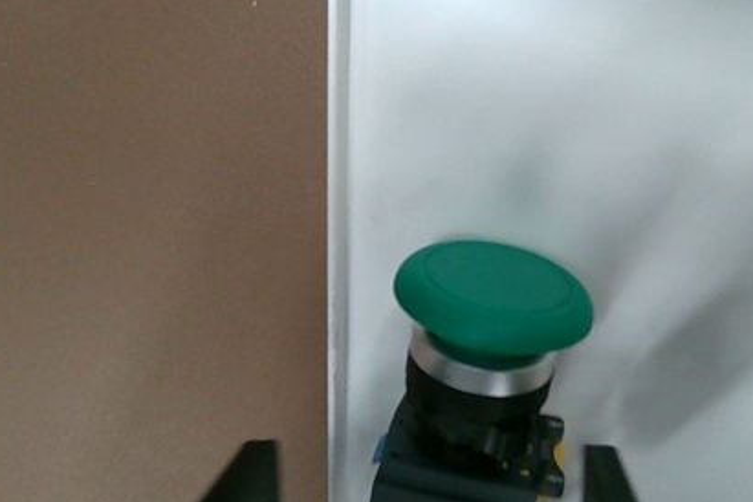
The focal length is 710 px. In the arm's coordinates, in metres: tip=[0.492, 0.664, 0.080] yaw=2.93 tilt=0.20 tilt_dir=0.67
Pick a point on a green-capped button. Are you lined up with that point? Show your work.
Green-capped button: at (499, 306)
Spot straight below the gripper: (434, 477)
Offset right in the picture: about 0.016 m
Offset up in the picture: about 0.046 m
Picture right, in the arm's axes = (cos(yaw), sin(yaw)) = (cos(2.93), sin(2.93)) = (-0.978, 0.210)
Picture up, in the arm's axes = (-sin(yaw), cos(yaw)) = (-0.210, -0.978)
Move = offset right * picture right + offset up * picture up = 0.016 * (-0.978, 0.210) + 0.046 * (-0.210, -0.978) = (-0.025, -0.042) m
Goal = tip + move = (0.492, 0.664) + (-0.025, -0.042) = (0.467, 0.622) m
Length of the move = sqrt((-0.025)^2 + (-0.042)^2) = 0.049 m
Lined up (within 0.02 m)? 0.049 >= 0.02, so no
